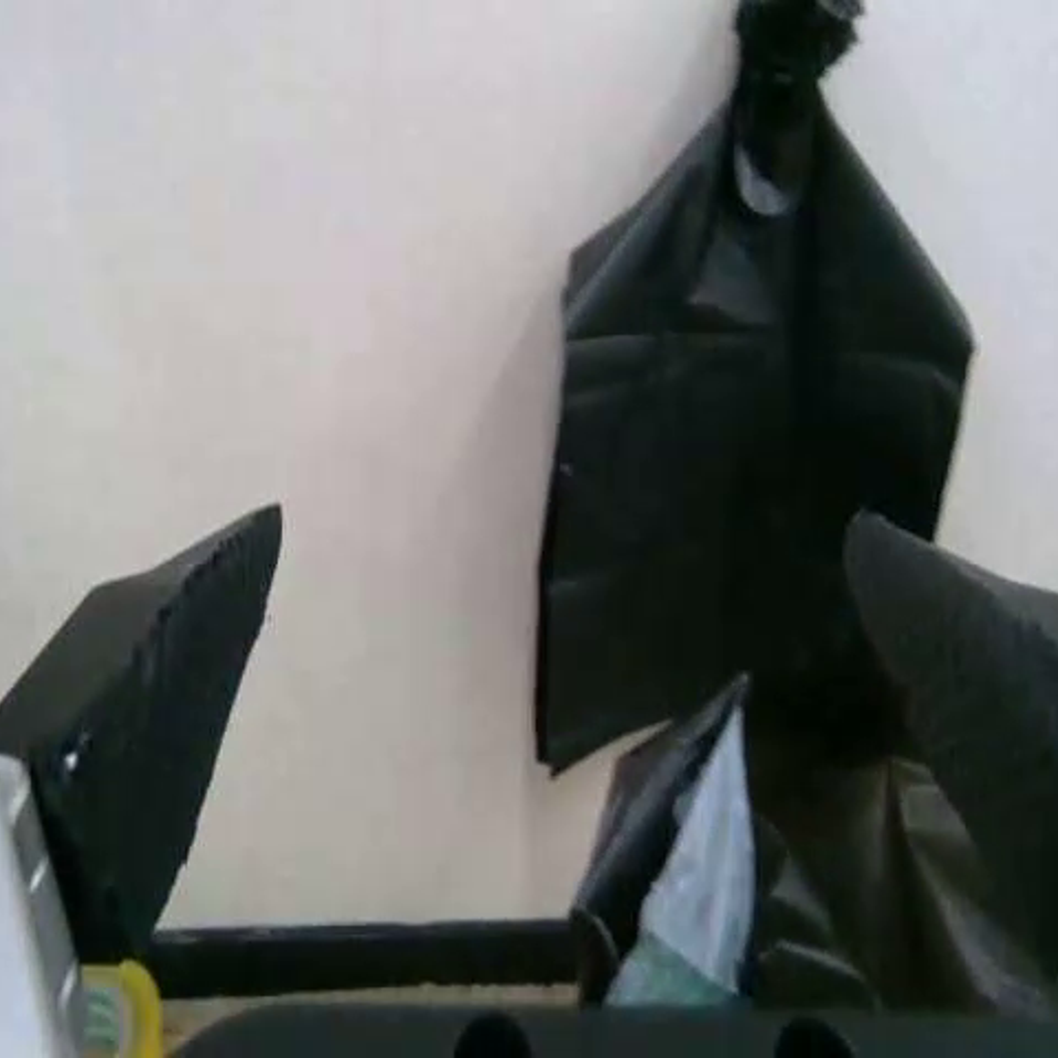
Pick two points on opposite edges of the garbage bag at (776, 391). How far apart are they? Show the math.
Real size ≈ 27.4 cm
Opposite edges: (564, 372), (959, 408)
Size in pixels = √((959 - 564)² + (408 - 372)²) = 397 px
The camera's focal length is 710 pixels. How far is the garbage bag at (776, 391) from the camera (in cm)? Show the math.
Distance = focal length · real size / size in pixels = 710 · 27.4 / 397 = 49.0 cm
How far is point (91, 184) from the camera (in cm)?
45.3
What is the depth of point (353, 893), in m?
0.61
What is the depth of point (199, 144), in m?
0.45
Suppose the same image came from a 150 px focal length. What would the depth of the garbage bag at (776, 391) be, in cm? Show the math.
Distance = focal length · real size / size in pixels = 150 · 27.4 / 397 = 10.4 cm
